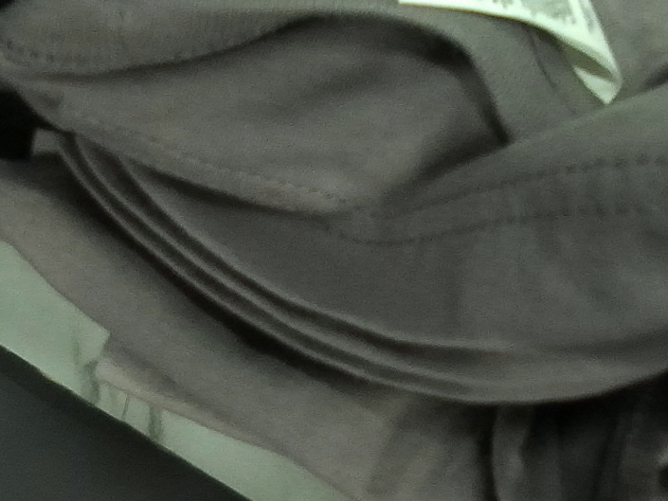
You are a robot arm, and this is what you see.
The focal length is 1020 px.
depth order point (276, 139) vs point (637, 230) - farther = point (276, 139)
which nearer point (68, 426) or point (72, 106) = point (72, 106)
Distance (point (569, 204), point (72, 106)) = 7.6 cm
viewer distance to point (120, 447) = 55.3 cm
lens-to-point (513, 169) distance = 14.1 cm
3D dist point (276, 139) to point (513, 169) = 3.7 cm
